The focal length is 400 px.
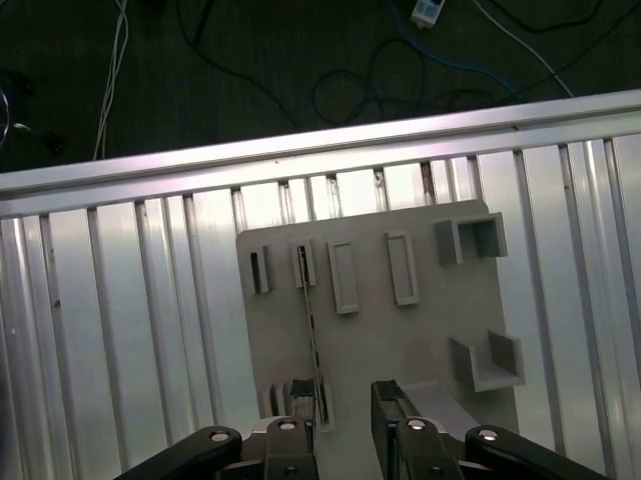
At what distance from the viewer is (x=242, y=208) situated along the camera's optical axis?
0.331 m

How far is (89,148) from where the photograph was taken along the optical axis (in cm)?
116.0

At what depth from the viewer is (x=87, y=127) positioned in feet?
3.816

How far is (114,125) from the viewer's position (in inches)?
45.78

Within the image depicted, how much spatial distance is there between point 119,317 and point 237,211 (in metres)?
0.131

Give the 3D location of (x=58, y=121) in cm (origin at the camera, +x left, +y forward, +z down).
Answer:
(77.9, 116.5, -36.8)

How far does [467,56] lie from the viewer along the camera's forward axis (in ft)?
3.910

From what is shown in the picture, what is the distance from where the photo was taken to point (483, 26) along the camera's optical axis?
1.196 m

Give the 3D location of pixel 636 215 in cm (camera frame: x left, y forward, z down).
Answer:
(-27.0, 33.4, -2.5)

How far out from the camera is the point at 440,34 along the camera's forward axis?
3.900 feet

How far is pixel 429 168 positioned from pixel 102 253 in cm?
28.1

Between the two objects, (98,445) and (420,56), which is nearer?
(98,445)

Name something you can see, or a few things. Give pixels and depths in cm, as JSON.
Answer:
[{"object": "slatted bench", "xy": [120, 299], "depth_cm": 32.4}, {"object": "grey fixture plate", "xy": [400, 339], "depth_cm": 31.8}]

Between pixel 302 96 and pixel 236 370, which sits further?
pixel 302 96

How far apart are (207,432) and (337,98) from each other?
117.7cm

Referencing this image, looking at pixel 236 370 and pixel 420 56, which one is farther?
pixel 420 56

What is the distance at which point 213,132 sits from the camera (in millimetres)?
1162

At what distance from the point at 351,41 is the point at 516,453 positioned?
49.86 inches
